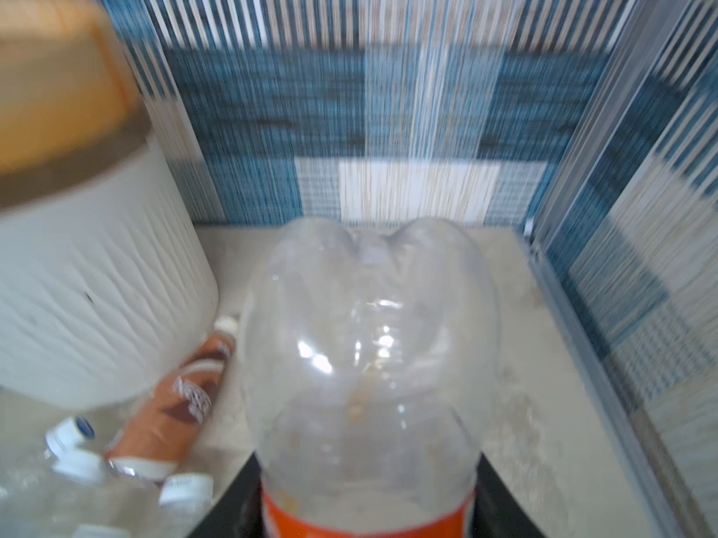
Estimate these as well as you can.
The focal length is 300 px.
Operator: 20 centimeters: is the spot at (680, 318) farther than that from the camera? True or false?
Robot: True
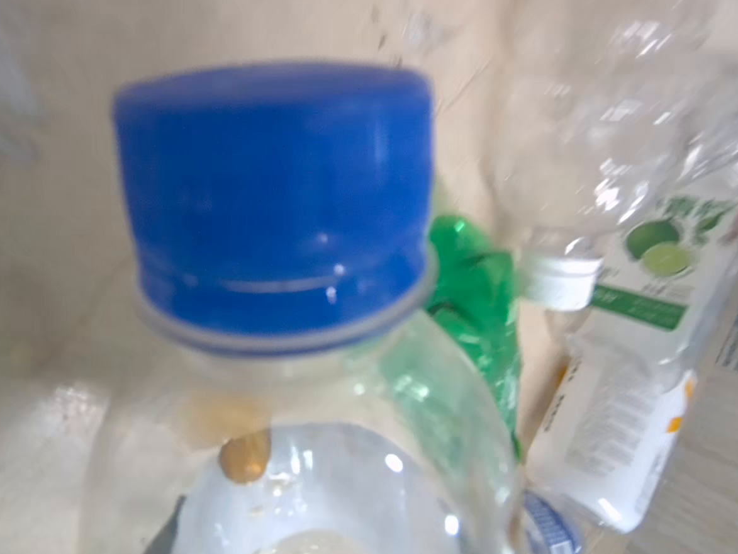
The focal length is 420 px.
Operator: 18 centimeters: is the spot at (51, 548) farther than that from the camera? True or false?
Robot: False
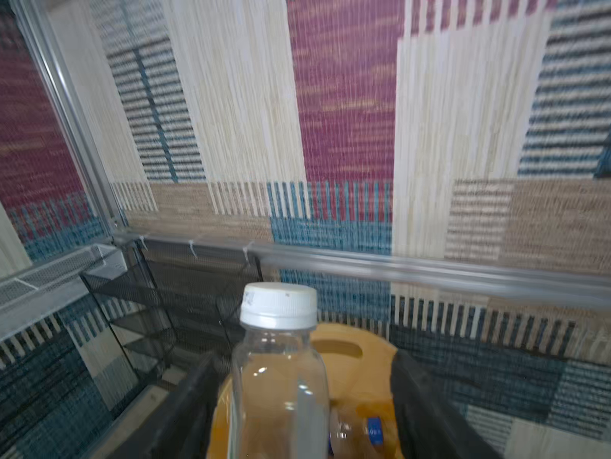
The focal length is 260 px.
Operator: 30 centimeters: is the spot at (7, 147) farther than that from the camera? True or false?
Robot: True
